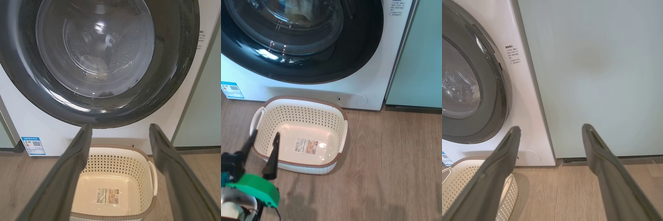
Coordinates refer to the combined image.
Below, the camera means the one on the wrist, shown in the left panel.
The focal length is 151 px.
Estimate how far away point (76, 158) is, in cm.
7.7
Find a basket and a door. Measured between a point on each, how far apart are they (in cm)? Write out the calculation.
Basket: at (116, 165), depth ≈ 59.6 cm
Door: at (18, 76), depth ≈ 38.9 cm
Difference in the image plane ≈ 39.9 cm
Depth difference = 59.6 − 38.9 = 20.7 cm
Total distance = √(difference in the image plane² + depth difference²) = √(39.9² + 20.7²) = 44.9 cm
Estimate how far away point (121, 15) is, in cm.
35.9
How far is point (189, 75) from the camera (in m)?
0.45
